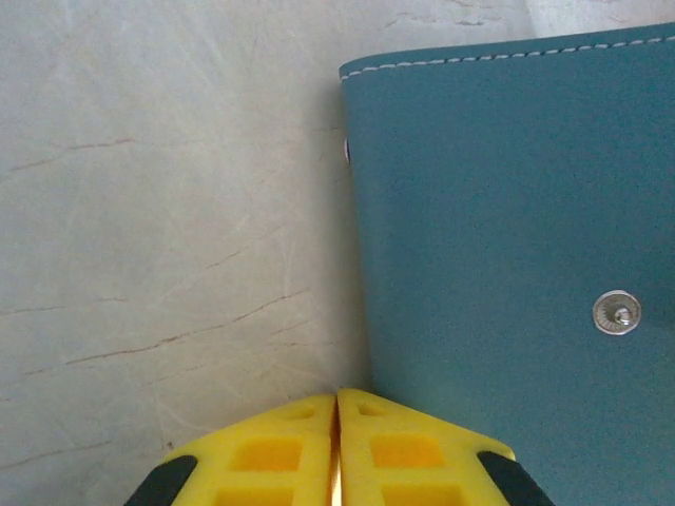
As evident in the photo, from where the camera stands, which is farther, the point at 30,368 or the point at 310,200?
the point at 310,200

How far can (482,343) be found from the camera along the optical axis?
3.17 inches

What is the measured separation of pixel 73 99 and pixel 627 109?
0.092 metres

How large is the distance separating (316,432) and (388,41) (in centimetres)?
8.2

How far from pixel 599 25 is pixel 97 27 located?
147 mm

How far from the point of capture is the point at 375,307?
0.085 metres

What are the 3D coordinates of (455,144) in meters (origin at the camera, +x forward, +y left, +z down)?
(0.075, -0.023, -0.020)

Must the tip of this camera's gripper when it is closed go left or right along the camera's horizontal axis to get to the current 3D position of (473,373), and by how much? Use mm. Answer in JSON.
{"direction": "right", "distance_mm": 27}

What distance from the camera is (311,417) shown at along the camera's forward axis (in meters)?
0.075

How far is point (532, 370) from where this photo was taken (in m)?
0.080

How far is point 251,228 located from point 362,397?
0.132 feet

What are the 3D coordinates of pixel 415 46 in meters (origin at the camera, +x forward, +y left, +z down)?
(0.096, -0.019, -0.048)

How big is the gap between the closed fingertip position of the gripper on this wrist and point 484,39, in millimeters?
100

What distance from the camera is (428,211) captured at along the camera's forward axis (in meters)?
0.078

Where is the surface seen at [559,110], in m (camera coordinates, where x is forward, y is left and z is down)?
(0.073, -0.040, -0.026)

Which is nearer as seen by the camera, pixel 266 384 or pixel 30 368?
pixel 30 368

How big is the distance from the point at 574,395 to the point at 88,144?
9.8 centimetres

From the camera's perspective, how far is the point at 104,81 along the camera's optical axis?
6.5 centimetres

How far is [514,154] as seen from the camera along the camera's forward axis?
0.074 m

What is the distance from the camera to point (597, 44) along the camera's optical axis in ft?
0.232

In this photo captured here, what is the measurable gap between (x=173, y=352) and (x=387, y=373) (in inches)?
1.67

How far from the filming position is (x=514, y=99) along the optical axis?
0.240 ft

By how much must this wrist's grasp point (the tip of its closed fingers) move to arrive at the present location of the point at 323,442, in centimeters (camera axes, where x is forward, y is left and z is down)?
(-2.6, 0.2, -0.5)
